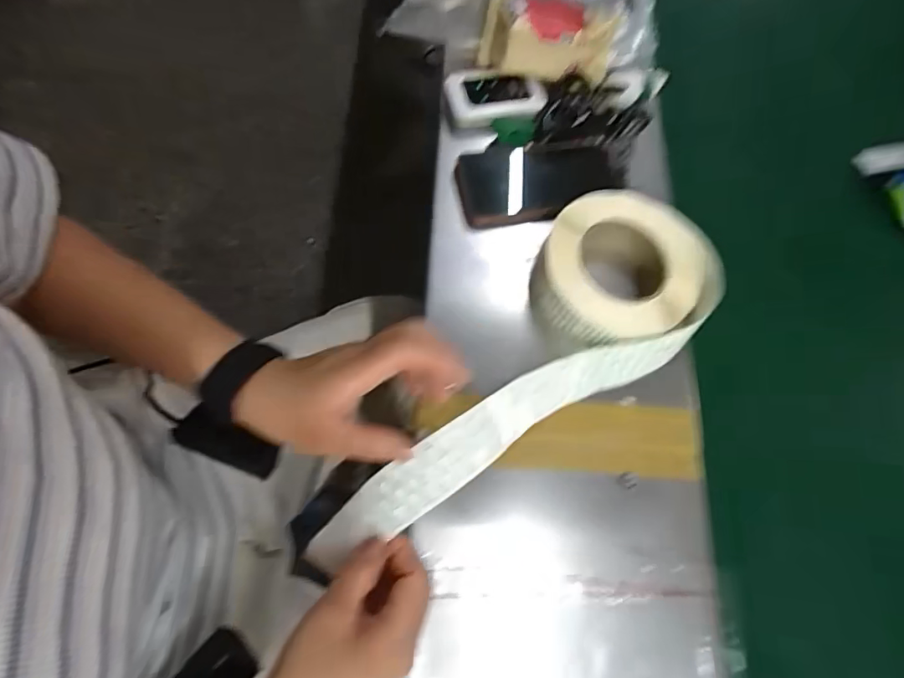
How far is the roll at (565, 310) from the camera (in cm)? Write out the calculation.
Endpoints: (626, 189), (330, 577)
Actual size ≈ 38.9 cm
Apparent size = sqrt((626 - 330)^2 + (577 - 189)^2) = 488 px
Focal length ≈ 520 px
Distance from the camera = focal length * actual size / apparent size = 520 * 38.9 / 488 = 41.5 cm
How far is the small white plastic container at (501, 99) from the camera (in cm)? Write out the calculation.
Endpoints: (447, 106), (543, 85)
Actual size ≈ 10.1 cm
Apparent size = sqrt((543 - 447)^2 + (106 - 85)^2) = 98 px
Distance from the camera = focal length * actual size / apparent size = 520 * 10.1 / 98 = 53.6 cm
